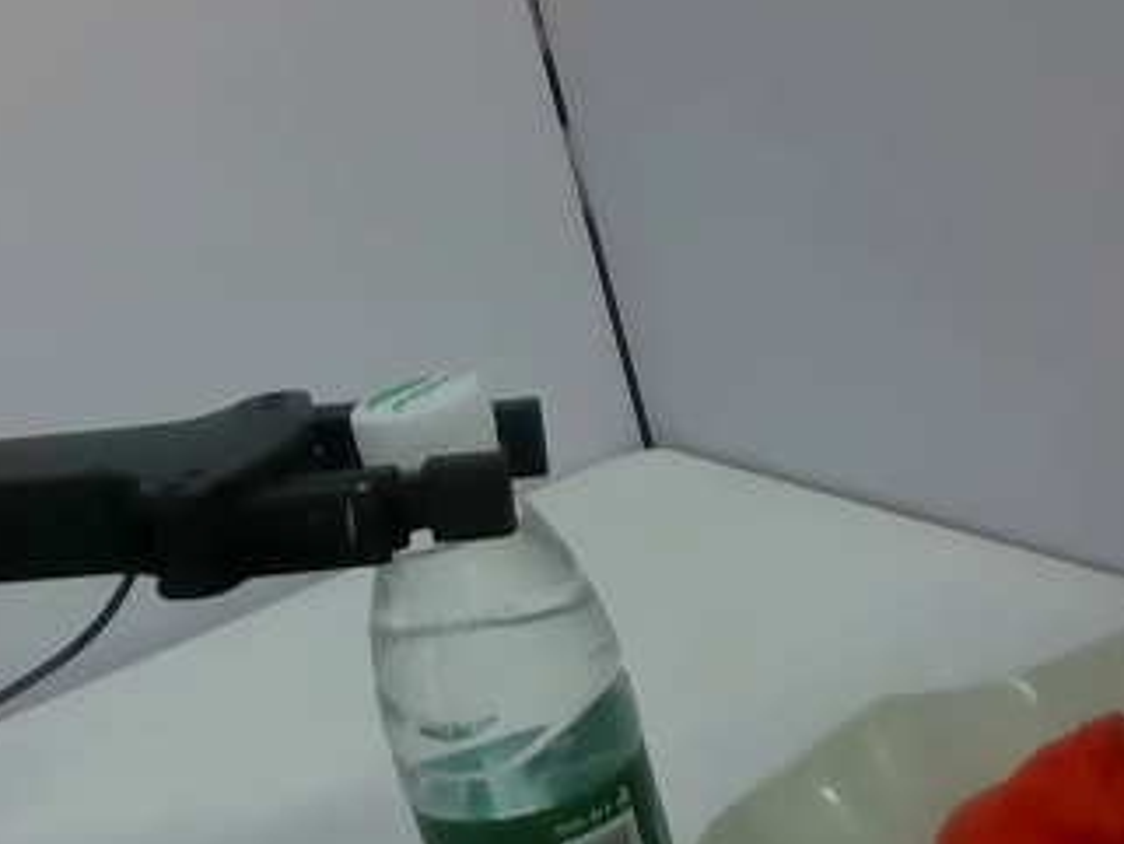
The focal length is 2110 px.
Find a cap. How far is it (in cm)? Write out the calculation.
Pixel: (425, 418)
Endpoints: (353, 437), (490, 406)
Size in pixels = sqrt((490 - 353)^2 + (437 - 406)^2) = 140 px
True size ≈ 3.2 cm
Distance from the camera = focal length * true size / size in pixels = 2110 * 3.2 / 140 = 48.2 cm
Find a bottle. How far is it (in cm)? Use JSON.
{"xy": [509, 705], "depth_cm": 49.0}
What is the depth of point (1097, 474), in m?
0.71
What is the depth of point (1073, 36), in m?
0.62
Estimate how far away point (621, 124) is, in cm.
89.5
